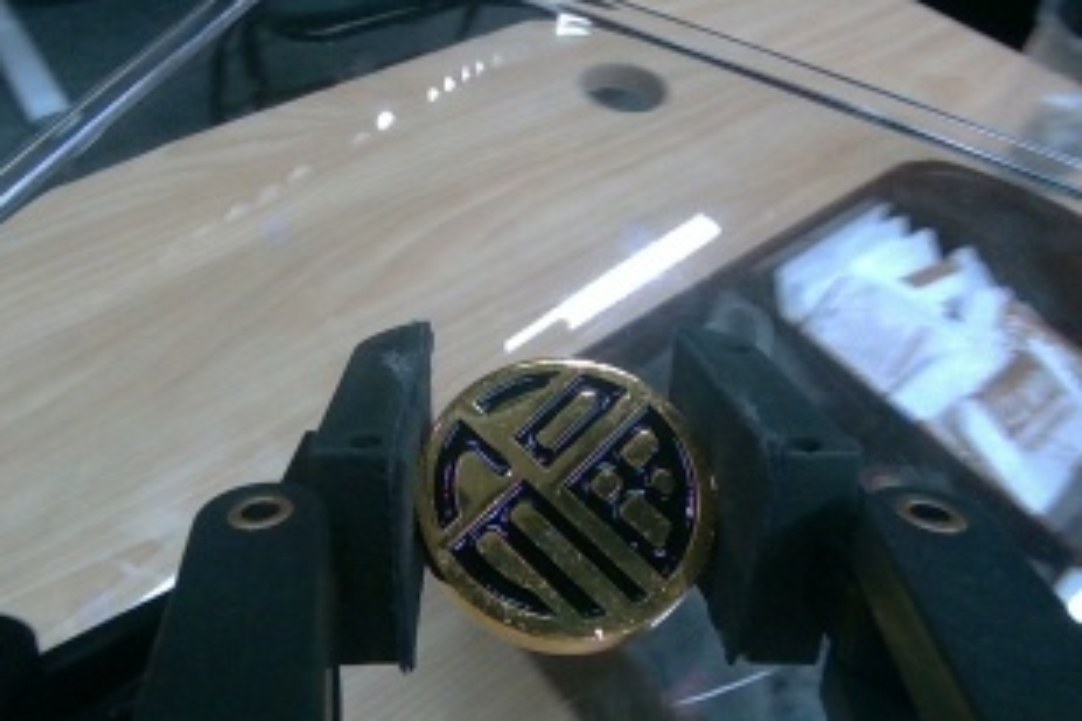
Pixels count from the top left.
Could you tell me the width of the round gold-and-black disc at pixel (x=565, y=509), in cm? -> 3.5 cm
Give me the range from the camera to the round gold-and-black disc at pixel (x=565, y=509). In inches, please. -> 3.5 in
